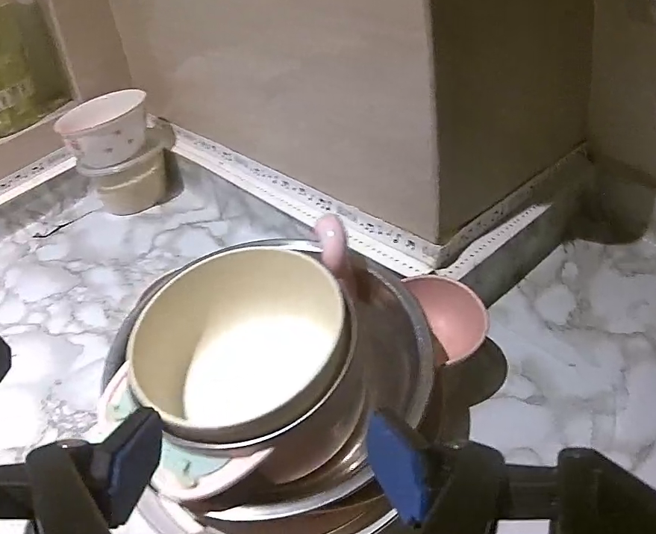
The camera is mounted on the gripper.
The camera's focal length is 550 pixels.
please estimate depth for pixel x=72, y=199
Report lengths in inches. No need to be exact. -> Somewhere near 26 inches.
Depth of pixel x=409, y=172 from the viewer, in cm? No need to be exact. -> Estimated at 37 centimeters.
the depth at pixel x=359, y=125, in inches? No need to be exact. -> Around 15 inches.
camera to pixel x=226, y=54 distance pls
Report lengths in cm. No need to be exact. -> Pixel x=226, y=54 sits about 46 centimeters away.
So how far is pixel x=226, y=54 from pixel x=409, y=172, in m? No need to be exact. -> Best guess: 0.21 meters.
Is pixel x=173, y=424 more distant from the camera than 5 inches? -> yes
